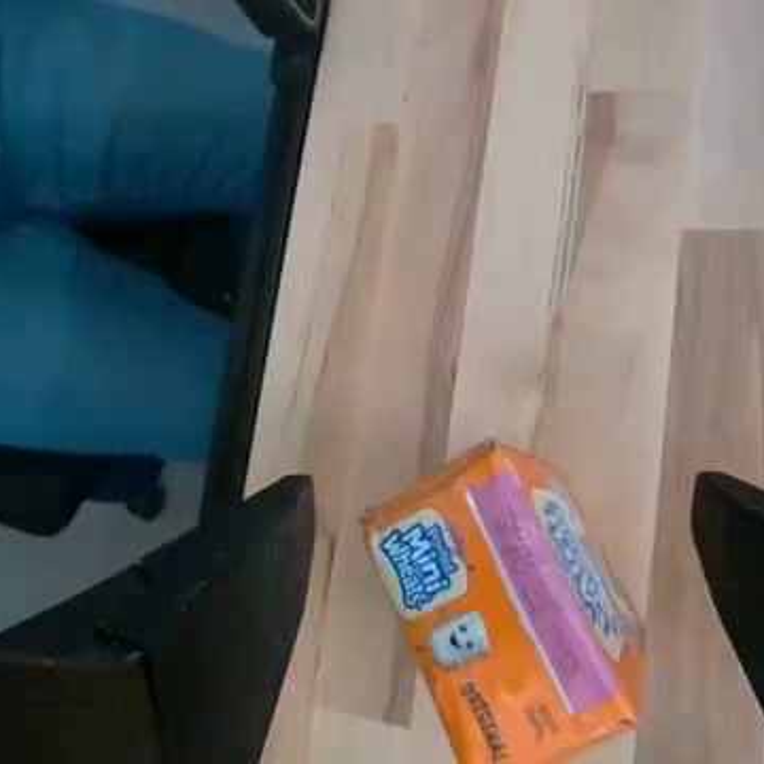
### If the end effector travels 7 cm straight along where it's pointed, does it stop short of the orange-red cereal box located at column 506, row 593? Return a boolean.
false

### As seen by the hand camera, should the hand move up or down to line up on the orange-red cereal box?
Head down to aim at the orange-red cereal box.

